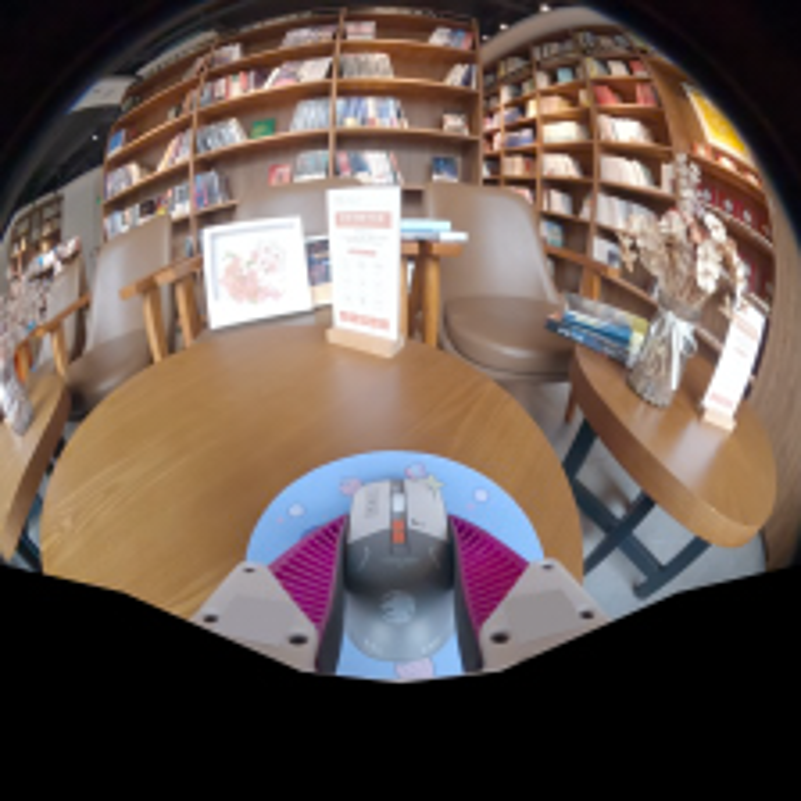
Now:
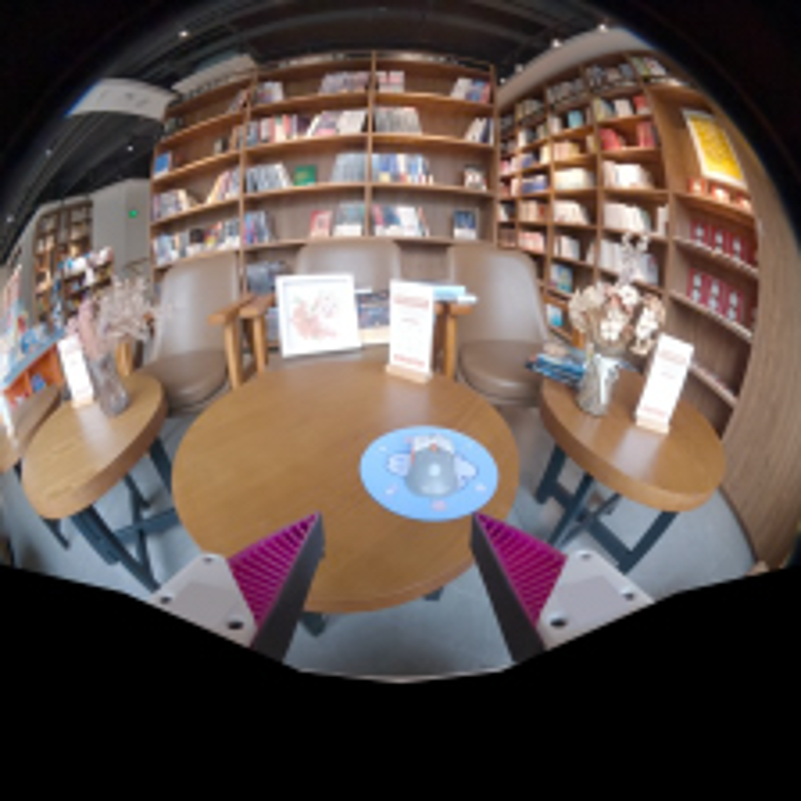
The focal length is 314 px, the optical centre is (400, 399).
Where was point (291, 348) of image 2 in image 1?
[221, 317]
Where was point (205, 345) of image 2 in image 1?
[137, 325]
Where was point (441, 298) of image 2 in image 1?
[417, 235]
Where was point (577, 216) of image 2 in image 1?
[569, 169]
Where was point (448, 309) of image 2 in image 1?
[428, 250]
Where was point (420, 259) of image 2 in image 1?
hidden
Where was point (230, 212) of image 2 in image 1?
[181, 177]
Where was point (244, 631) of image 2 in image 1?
on the gripper
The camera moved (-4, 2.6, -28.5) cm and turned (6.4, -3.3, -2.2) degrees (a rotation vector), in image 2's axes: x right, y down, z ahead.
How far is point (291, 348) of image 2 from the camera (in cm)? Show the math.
Match in image 1: (221, 317)
Lens distortion: too large to triangulate
Depth by eye: about 102.9 cm
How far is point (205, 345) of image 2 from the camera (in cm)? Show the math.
Match in image 1: (137, 325)
Lens distortion: too large to triangulate
Depth by eye: about 114.0 cm
